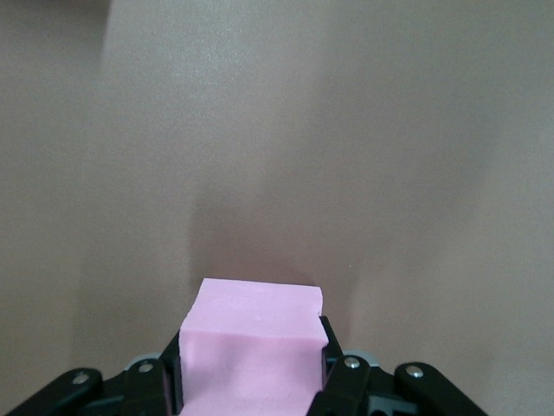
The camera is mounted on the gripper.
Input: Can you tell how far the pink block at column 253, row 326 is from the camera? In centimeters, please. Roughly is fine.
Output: Maybe 13 cm.
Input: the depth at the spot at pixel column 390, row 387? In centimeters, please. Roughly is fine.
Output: That's 11 cm.
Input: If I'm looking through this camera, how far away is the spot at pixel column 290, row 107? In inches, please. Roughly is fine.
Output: Estimated at 7 in.
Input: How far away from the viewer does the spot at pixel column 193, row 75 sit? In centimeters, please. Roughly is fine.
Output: 17 cm from the camera.
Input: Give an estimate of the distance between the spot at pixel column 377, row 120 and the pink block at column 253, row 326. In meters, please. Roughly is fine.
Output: Just about 0.12 m.
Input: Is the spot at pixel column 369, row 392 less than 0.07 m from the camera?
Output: no
